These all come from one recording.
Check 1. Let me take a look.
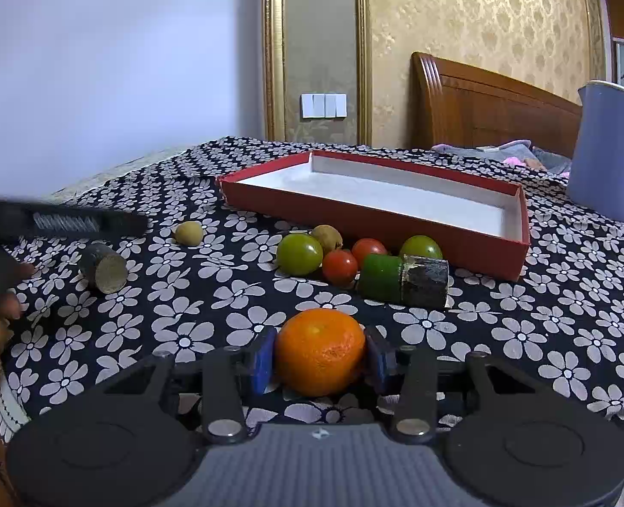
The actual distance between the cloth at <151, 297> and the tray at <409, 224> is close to 20.3 centimetres.
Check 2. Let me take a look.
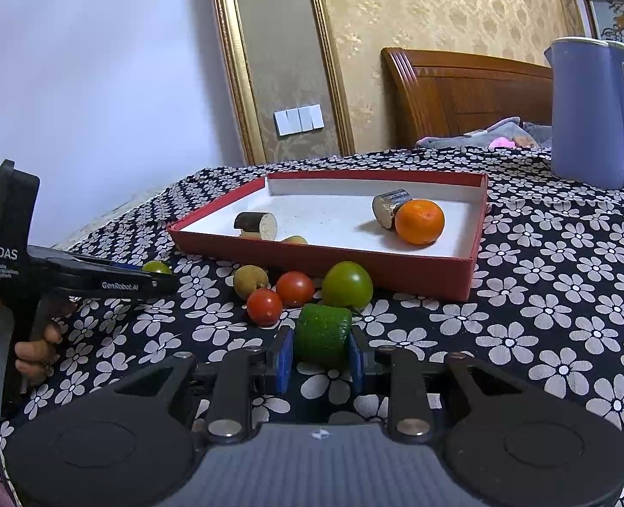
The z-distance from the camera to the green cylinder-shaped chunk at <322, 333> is 13.9 centimetres.
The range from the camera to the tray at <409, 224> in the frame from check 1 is 24.3 centimetres.
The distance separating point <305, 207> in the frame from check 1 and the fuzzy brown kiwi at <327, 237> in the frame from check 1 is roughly 5.1 centimetres.
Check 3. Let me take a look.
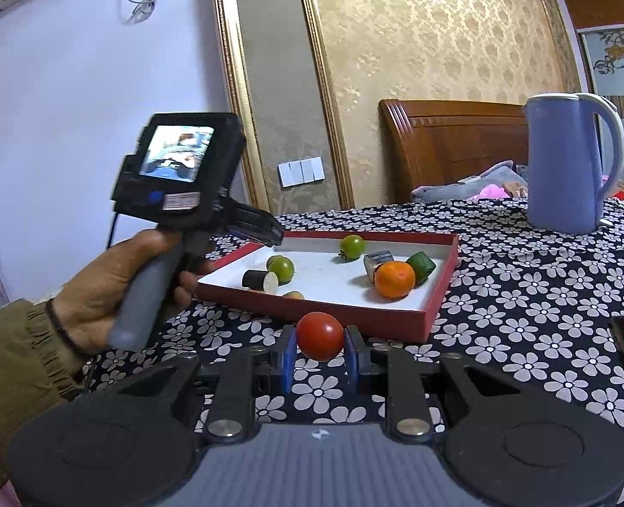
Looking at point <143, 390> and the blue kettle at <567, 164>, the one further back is the blue kettle at <567, 164>.
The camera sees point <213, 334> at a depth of 33.8 centimetres.
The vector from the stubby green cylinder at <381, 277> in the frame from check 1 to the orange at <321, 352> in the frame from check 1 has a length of 9.8 centimetres.
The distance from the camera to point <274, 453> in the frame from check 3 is 5.0 centimetres.
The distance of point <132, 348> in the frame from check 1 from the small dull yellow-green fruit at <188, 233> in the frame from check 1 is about 14.8 centimetres.
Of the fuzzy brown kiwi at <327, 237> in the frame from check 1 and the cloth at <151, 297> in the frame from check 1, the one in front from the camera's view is the cloth.
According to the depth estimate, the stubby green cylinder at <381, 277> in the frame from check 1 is 20.3 centimetres from the camera.
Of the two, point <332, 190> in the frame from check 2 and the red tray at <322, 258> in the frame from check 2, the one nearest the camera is the red tray at <322, 258> in the frame from check 2.
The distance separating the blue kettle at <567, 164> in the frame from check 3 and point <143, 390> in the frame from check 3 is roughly 57.3 centimetres.
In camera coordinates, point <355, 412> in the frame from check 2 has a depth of 13.4 centimetres.
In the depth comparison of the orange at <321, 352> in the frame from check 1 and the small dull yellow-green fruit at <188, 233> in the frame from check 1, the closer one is the orange.
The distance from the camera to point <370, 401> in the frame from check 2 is 13.8 centimetres.
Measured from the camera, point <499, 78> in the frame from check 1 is 127.1 centimetres away.
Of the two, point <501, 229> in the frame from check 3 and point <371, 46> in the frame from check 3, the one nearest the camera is point <501, 229> in the frame from check 3.
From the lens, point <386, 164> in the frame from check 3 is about 137.6 centimetres away.
